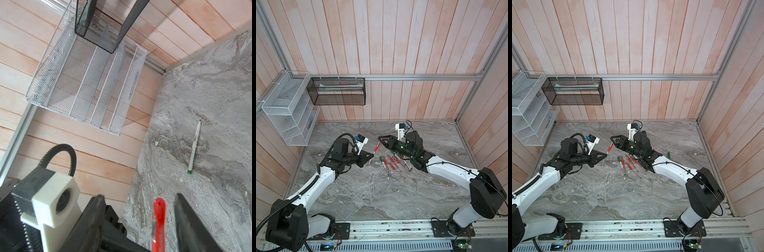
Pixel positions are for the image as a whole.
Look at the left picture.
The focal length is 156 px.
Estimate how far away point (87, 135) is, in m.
0.63
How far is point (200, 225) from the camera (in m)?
0.07
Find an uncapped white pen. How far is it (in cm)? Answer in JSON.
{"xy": [194, 145], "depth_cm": 39.7}
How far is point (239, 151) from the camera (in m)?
0.30
